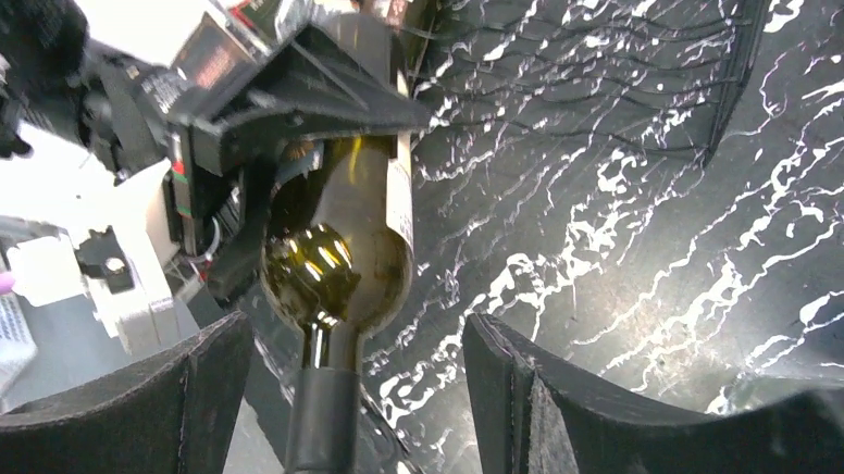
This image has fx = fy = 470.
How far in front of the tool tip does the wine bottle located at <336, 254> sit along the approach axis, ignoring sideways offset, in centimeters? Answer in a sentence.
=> The wine bottle located at <336, 254> lies ahead of the gripper tips, along the gripper axis, by 4.9 centimeters.
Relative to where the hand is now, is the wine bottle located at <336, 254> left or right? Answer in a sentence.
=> From the hand's current position, the wine bottle located at <336, 254> is to the left.
